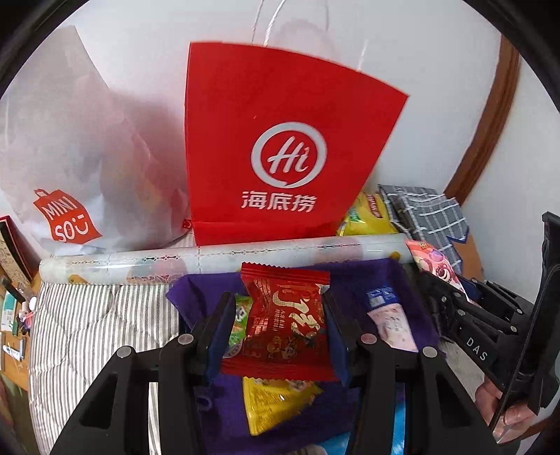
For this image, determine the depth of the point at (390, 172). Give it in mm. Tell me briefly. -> From where the picture was taken, the point at (390, 172) is about 417 millimeters away.
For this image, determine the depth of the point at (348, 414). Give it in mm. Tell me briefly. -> From where the picture was taken, the point at (348, 414) is about 179 millimeters away.
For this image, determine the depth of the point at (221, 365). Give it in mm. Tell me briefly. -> From where the picture was taken, the point at (221, 365) is about 81 millimeters away.
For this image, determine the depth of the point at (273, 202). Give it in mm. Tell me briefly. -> From where the picture was taken, the point at (273, 202) is about 270 millimeters away.
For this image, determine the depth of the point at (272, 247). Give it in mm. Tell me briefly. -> From where the picture was taken, the point at (272, 247) is about 269 millimeters away.
